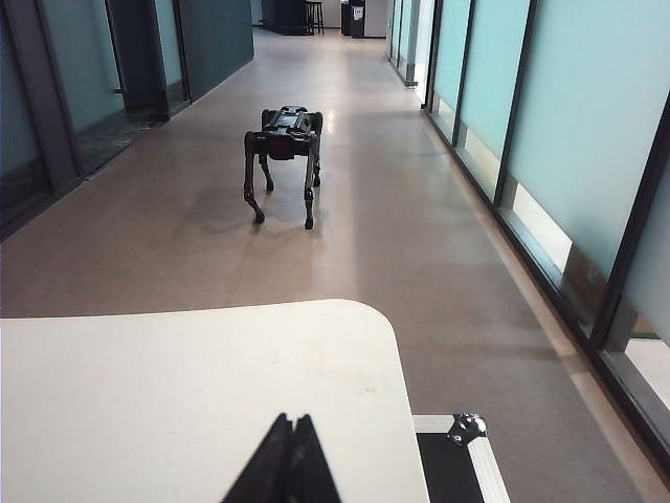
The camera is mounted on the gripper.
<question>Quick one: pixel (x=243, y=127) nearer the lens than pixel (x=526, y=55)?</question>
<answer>no</answer>
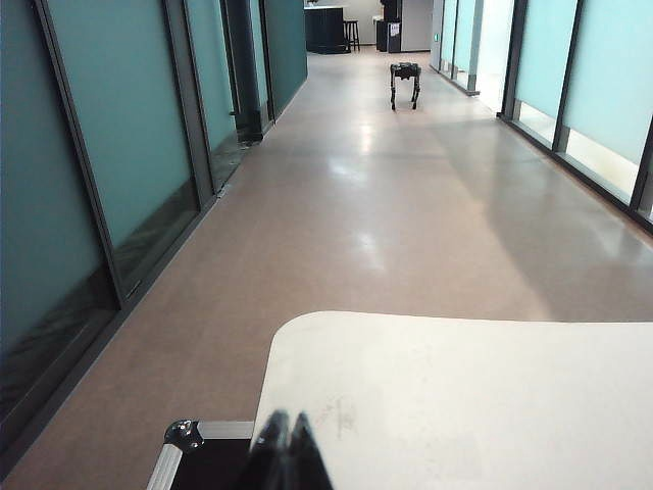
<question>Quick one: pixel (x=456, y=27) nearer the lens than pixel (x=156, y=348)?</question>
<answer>no</answer>
